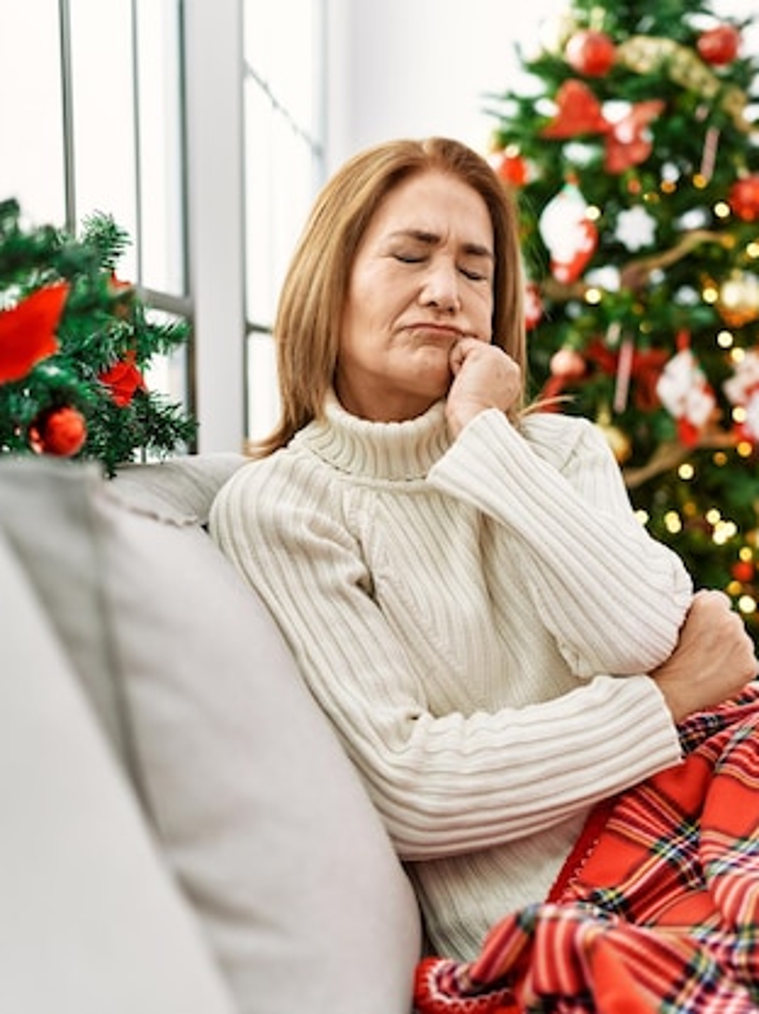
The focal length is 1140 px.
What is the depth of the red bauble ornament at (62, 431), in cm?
87.5
